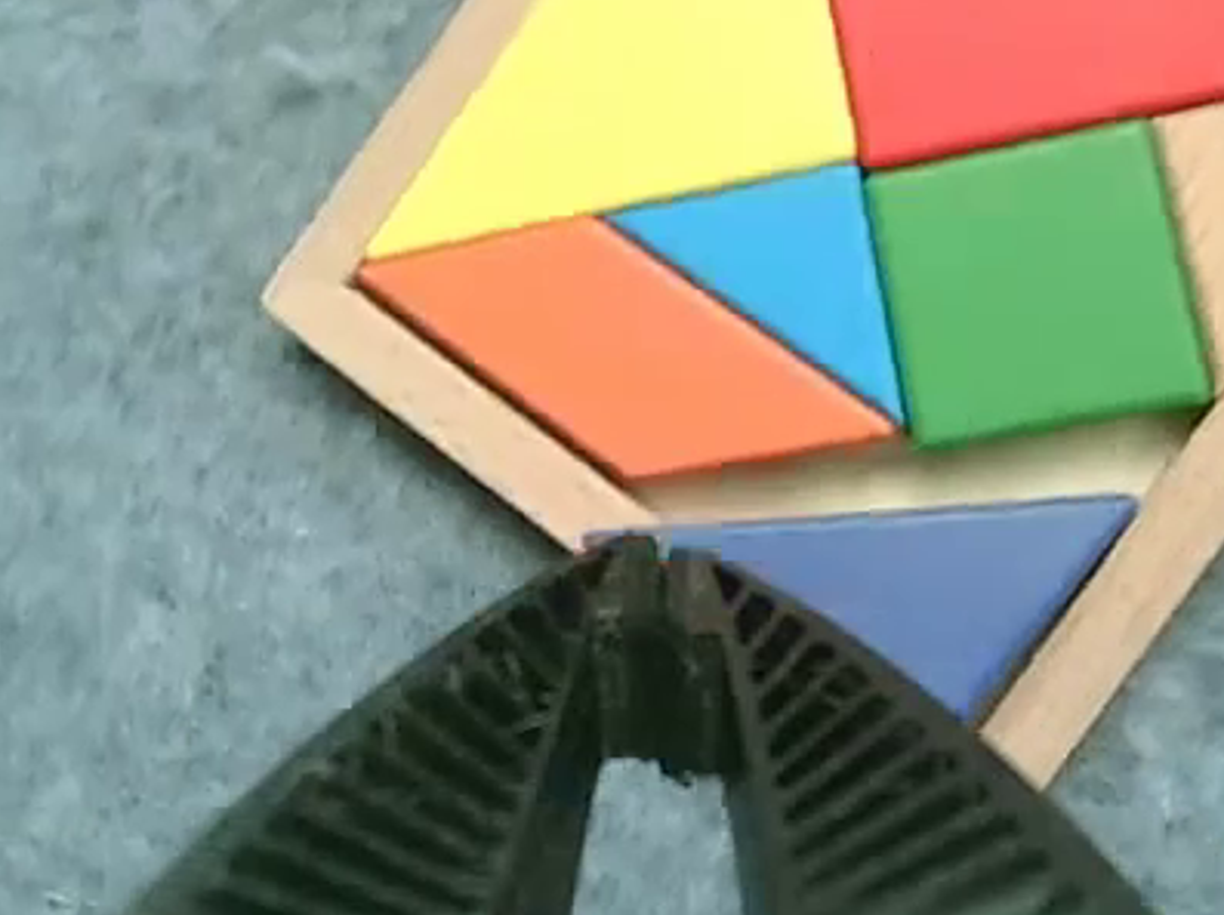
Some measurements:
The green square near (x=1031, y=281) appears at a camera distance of 6.6 in.
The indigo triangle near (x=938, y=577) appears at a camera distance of 6.6 in.
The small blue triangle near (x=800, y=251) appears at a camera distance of 6.8 in.
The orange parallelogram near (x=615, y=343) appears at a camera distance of 7.0 in.
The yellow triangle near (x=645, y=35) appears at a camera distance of 7.2 in.
